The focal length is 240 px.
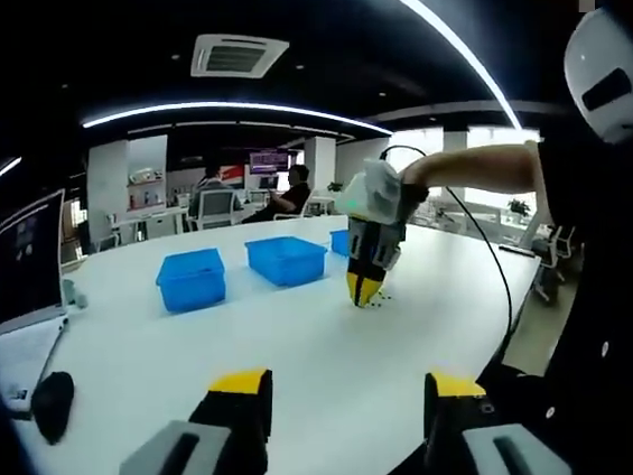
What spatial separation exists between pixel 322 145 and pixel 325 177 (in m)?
0.777

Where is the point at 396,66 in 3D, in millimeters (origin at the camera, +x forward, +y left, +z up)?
(2388, -945, 2301)

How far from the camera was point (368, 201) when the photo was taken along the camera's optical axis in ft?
0.875

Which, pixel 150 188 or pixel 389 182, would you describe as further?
pixel 150 188

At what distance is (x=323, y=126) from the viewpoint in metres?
4.790

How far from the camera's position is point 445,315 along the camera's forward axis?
0.295 meters

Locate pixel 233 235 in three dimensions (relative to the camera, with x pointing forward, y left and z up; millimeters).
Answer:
(869, 318, 12)

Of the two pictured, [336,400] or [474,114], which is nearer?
[336,400]

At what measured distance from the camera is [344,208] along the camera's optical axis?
0.289 meters

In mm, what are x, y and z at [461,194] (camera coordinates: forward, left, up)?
(4183, -2937, 980)

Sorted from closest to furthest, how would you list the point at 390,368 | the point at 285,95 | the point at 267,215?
the point at 390,368 < the point at 267,215 < the point at 285,95

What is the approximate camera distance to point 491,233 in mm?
1694

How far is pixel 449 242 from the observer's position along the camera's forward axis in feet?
2.470

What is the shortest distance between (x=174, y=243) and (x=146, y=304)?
53.0 cm

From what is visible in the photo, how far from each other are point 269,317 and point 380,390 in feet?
0.603

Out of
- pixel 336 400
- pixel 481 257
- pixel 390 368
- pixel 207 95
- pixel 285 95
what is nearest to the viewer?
pixel 336 400

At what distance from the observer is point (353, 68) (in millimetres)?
2573

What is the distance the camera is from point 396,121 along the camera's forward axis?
175.88 inches

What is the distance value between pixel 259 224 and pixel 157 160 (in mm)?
3336

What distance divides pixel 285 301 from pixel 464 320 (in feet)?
0.899

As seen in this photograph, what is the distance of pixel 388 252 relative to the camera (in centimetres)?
31.2

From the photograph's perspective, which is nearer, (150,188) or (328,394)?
(328,394)

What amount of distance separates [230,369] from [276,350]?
0.058 metres
